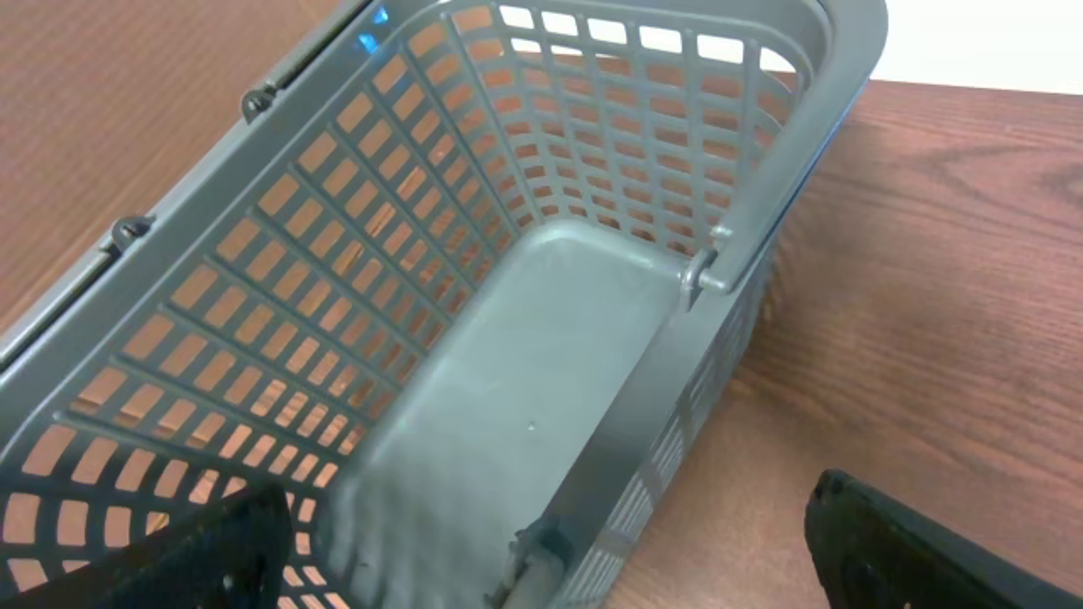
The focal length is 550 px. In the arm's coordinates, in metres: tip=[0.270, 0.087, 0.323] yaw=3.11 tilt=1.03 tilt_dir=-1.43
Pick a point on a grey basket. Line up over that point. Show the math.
Grey basket: pixel (415, 318)
Going straight down, the gripper lands at: (606, 549)
Gap right in the picture ≈ -0.193 m
Gap up in the picture ≈ 0.214 m
Picture right, in the arm's axes = (cos(yaw), sin(yaw)) = (cos(3.11), sin(3.11)) = (-1.000, 0.032)
Picture up, in the arm's axes = (-sin(yaw), cos(yaw)) = (-0.032, -1.000)
Move = gap right × picture right + gap up × picture up = -0.193 × (-1.000, 0.032) + 0.214 × (-0.032, -1.000) = (0.186, -0.220) m
New position = tip + move = (0.270, 0.087) + (0.186, -0.220) = (0.456, -0.133) m
Distance to move = √(0.186² + (-0.220)²) = 0.288 m
Lined up before the move (within 0.02 m)? 0.288 ≥ 0.02, so no
